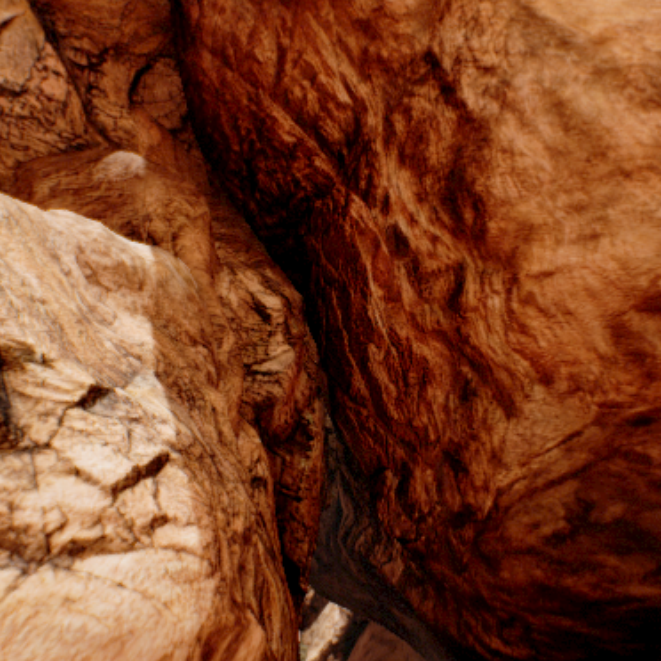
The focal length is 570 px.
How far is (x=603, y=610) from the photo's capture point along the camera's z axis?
1248 cm

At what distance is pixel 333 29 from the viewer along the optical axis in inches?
532

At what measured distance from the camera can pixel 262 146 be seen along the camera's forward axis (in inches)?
688

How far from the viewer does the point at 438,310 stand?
43.2 feet

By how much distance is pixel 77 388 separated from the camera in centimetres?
664

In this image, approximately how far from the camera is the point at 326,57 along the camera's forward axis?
557 inches

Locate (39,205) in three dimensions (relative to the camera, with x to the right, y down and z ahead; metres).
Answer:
(-6.35, -2.78, 13.34)

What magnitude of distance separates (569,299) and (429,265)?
3.40 metres

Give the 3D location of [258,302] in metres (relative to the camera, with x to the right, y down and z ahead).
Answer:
(-1.83, -0.73, 15.32)

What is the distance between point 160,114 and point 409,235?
33.1 ft

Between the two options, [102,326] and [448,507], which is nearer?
[102,326]

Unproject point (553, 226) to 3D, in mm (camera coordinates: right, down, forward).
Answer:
(4463, -2068, 10908)

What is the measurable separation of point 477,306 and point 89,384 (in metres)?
8.03

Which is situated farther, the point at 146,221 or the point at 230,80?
the point at 230,80

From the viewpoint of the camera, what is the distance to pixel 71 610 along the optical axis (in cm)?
499

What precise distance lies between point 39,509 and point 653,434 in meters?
11.4

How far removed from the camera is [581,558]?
12.2 metres

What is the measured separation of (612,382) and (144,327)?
915 cm

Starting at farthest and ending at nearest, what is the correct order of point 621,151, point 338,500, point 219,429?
point 338,500 → point 621,151 → point 219,429

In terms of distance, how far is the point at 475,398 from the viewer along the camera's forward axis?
504 inches

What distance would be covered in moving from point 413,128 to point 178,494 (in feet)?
31.5

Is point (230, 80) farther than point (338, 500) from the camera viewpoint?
No

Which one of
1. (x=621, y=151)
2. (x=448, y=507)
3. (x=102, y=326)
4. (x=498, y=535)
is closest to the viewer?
(x=102, y=326)
